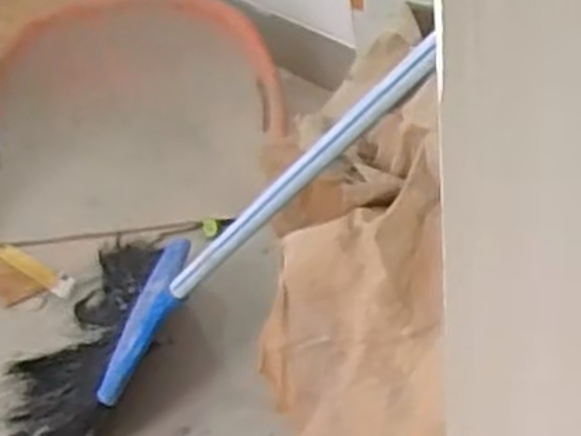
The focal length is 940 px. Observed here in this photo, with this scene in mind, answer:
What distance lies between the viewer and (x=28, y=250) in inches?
43.20

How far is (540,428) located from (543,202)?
0.273ft

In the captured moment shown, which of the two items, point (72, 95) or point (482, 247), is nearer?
point (482, 247)

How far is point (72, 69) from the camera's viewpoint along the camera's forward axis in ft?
4.250

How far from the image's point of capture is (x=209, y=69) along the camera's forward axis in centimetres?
128.8

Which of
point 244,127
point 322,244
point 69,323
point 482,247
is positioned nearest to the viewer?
point 482,247

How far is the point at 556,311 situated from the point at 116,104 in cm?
108.5

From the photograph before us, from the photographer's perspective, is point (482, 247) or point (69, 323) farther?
point (69, 323)

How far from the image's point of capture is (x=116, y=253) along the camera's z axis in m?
1.062

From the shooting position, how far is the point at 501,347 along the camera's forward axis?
0.946 feet

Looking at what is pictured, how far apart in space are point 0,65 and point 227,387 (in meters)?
0.602

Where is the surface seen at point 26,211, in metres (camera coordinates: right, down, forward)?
(-0.307, -0.006, 1.138)

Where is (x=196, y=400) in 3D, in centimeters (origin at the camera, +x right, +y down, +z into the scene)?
(-8.7, 17.3, 89.3)

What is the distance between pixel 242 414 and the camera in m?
0.872

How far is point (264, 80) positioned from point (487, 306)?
3.308ft

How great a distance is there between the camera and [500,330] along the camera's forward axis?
286 millimetres

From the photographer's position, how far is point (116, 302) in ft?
3.230

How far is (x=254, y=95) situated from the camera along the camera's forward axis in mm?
1262

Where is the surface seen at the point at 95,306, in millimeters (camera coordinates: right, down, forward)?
(-201, 94, 1003)

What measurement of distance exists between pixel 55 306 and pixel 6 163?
27.9cm

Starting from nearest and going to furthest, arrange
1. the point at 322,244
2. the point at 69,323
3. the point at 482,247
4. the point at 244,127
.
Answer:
the point at 482,247 → the point at 322,244 → the point at 69,323 → the point at 244,127

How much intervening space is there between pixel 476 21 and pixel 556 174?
44 millimetres

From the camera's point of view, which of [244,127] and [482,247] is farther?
[244,127]
